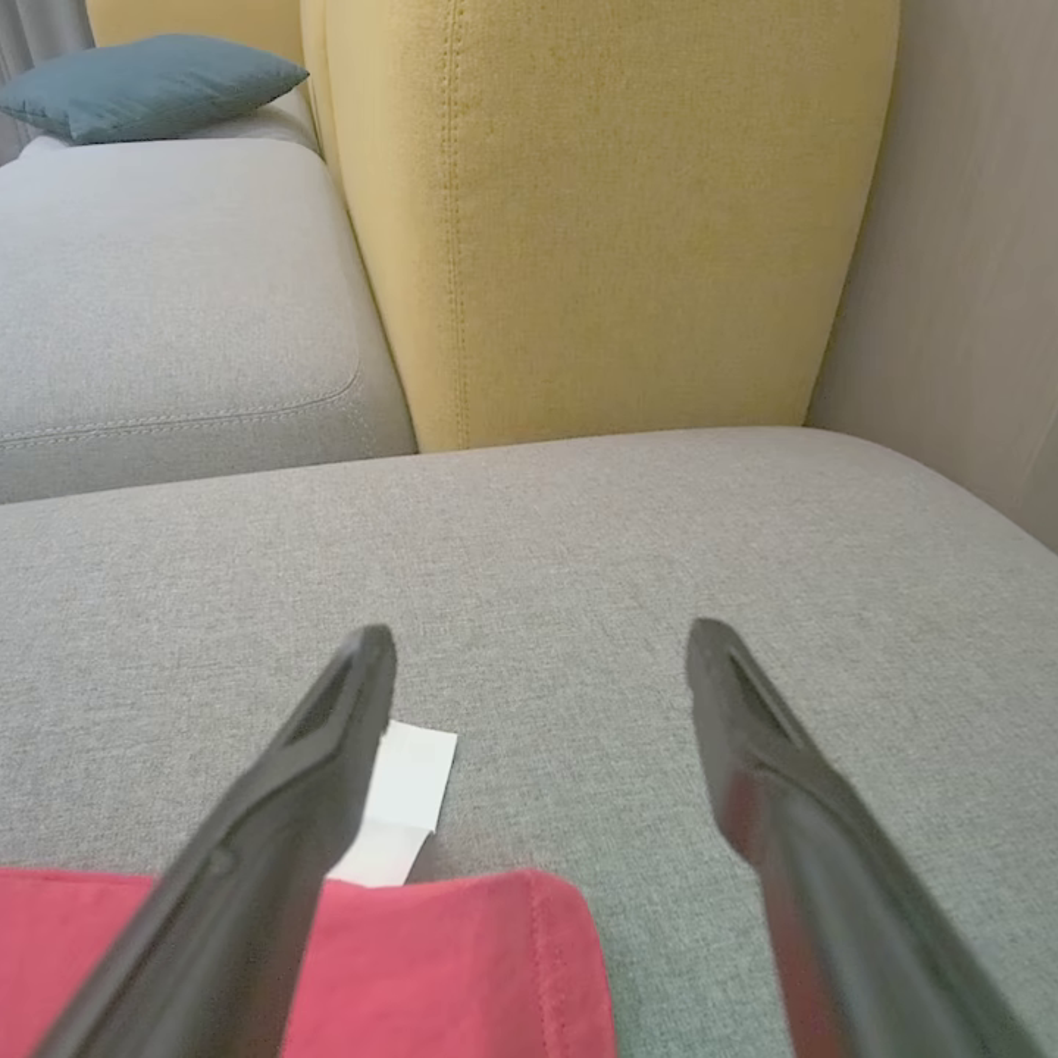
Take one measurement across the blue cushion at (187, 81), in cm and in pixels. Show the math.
True size ≈ 53.5 cm
Opposite edges: (13, 117), (288, 61)
Size in pixels = √((288 − 13)² + (117 − 61)²) = 281 px
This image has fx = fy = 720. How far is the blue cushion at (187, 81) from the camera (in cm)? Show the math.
Distance from the camera = focal length × true size ÷ size in pixels = 720 × 53.5 ÷ 281 = 137.1 cm
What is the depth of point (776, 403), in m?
0.556
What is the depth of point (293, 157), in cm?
119.3
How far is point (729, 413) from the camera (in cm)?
54.8
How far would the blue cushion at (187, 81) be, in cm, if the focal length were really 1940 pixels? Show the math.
Distance from the camera = focal length × true size ÷ size in pixels = 1940 × 53.5 ÷ 281 = 369.4 cm
